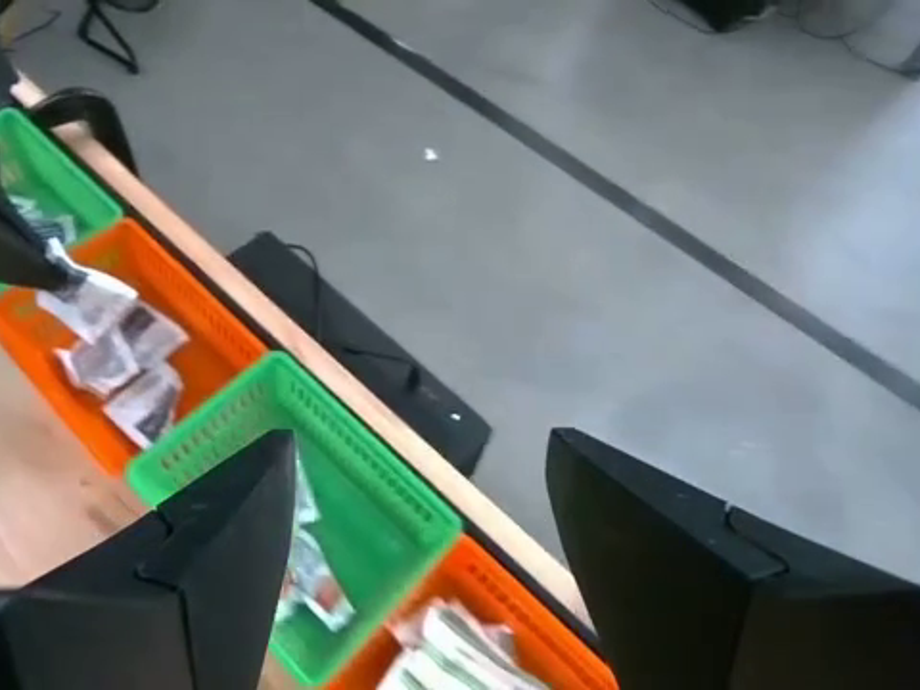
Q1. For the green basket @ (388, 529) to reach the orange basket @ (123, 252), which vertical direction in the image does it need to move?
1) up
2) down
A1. 1

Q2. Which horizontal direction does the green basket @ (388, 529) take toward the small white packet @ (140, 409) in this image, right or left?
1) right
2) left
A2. 2

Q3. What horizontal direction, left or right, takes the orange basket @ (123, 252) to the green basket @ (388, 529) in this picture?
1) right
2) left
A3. 1

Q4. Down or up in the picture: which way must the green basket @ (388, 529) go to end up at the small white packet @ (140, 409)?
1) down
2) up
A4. 2

